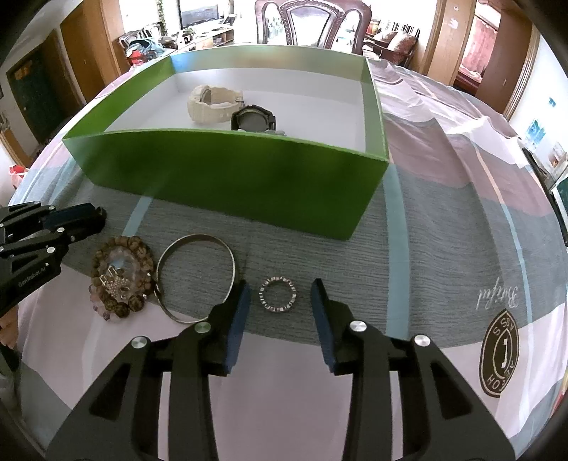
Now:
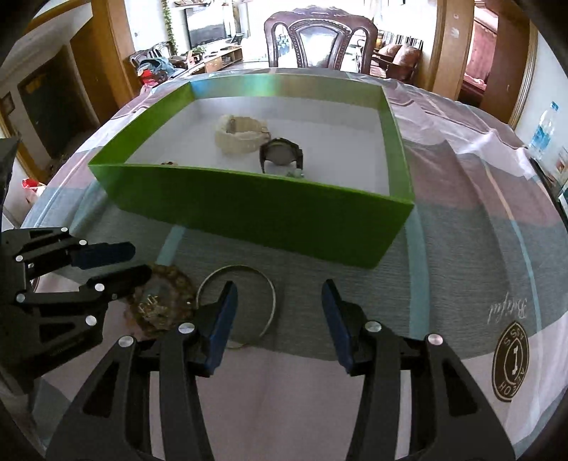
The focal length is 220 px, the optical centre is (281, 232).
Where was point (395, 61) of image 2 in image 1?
[389, 47]
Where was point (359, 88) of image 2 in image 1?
[342, 59]
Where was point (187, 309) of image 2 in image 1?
[147, 280]
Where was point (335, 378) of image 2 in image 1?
[301, 363]
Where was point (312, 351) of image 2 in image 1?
[275, 330]
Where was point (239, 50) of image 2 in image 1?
[230, 31]
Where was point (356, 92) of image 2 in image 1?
[339, 63]
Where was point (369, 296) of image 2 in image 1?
[342, 271]
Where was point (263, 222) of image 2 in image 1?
[223, 186]
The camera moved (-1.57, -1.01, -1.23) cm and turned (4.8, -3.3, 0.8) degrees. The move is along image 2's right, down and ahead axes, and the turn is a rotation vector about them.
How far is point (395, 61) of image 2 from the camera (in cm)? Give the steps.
In image 1: (389, 47)
Lens distortion: too large to triangulate
Depth ≈ 162.0 cm
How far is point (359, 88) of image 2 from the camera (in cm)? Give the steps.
In image 1: (342, 59)
Lens distortion: too large to triangulate
Depth ≈ 21.3 cm
